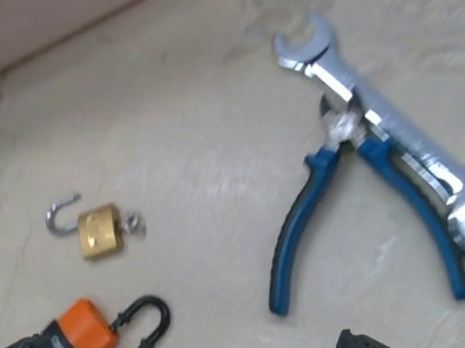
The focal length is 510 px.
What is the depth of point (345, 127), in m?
0.32
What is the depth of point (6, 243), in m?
0.43
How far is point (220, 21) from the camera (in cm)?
40.3
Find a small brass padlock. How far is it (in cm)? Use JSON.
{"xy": [101, 227], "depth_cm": 38.3}
